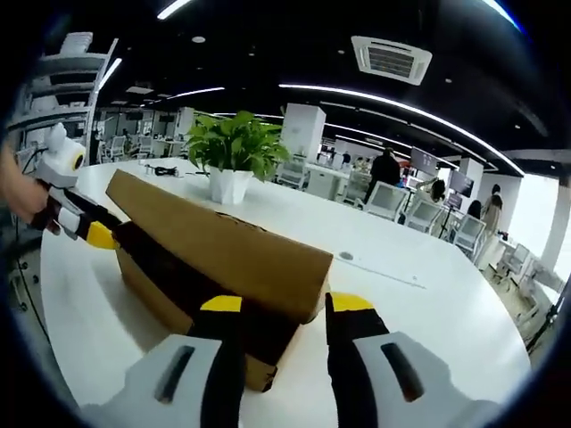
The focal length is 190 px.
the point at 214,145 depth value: 57 centimeters
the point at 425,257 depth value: 54 centimeters
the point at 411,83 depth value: 173 centimeters
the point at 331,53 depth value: 202 centimeters
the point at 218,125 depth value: 54 centimeters
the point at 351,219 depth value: 79 centimeters
